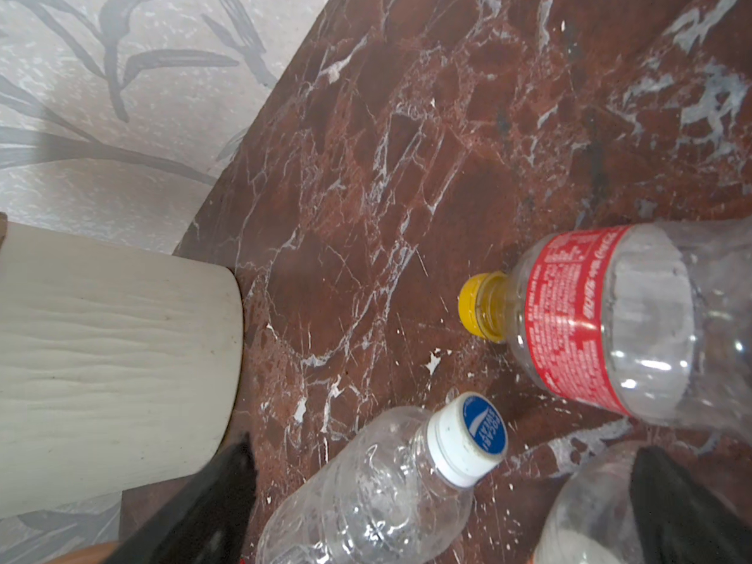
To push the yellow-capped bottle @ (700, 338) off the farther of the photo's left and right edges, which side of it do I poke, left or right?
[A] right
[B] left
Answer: [A]
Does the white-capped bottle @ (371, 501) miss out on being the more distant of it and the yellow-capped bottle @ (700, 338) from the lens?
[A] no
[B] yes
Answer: [A]
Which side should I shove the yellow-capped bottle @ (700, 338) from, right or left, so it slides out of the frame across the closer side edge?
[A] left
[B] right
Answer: [A]
